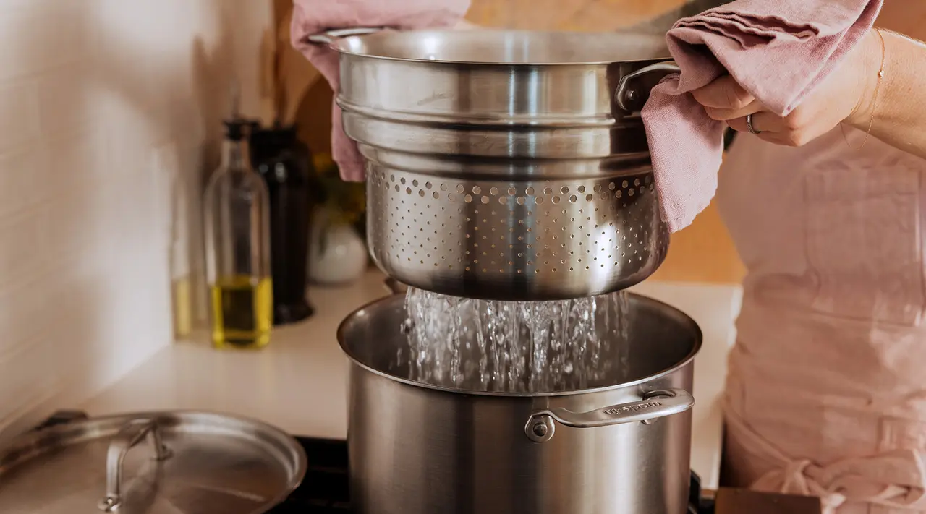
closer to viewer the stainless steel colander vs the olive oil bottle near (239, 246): the stainless steel colander
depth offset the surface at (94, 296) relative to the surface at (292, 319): -0.2 m
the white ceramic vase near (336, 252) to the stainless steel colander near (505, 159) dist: 0.8 m
